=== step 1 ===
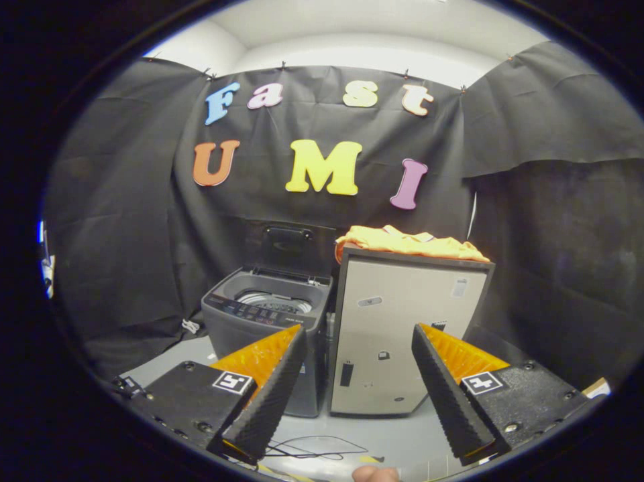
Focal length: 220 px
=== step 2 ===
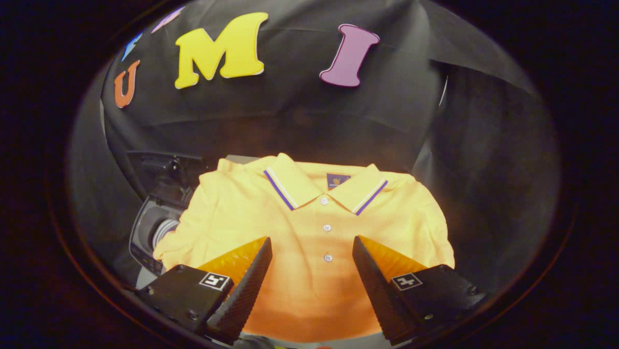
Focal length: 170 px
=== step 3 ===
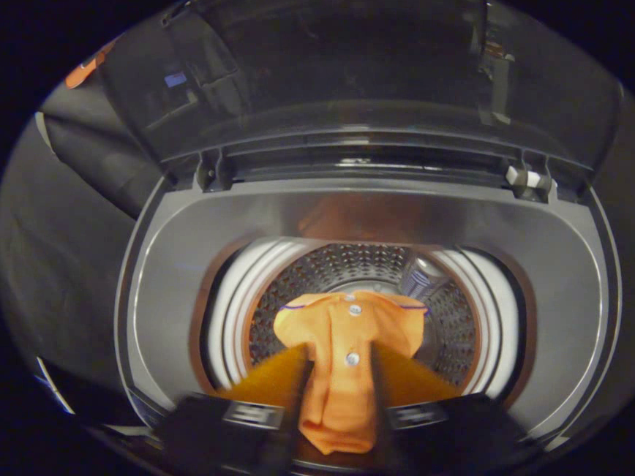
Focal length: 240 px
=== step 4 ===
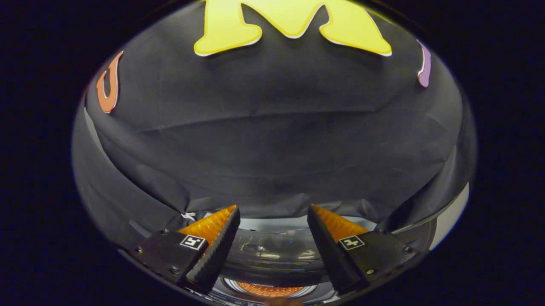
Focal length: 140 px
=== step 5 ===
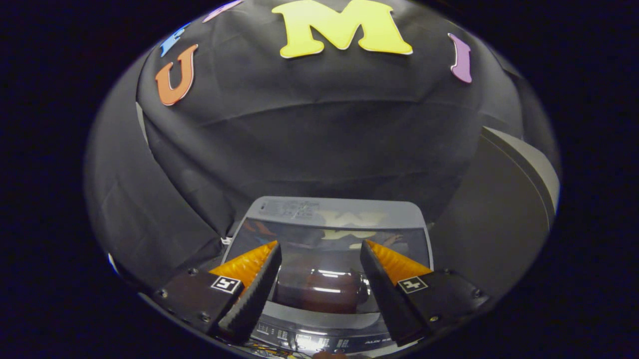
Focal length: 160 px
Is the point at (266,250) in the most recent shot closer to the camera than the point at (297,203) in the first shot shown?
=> Yes.
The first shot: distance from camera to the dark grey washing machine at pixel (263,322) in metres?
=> 0.519 m.
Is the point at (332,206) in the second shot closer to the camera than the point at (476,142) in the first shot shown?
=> Yes.
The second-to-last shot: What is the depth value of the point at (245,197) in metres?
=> 0.774 m.
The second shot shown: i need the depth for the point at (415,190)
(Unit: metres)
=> 0.201 m.
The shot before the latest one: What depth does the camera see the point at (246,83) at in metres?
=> 0.221 m.
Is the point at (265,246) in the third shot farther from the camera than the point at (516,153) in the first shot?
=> No.
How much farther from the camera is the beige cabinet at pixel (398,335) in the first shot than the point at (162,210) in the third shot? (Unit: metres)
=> 0.317 m.
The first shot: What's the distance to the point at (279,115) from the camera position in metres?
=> 0.946 m.
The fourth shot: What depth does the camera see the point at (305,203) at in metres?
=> 0.838 m.
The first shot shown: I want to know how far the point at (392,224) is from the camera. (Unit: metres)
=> 1.030 m.
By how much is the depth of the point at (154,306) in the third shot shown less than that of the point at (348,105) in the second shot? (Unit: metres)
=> 0.353 m.
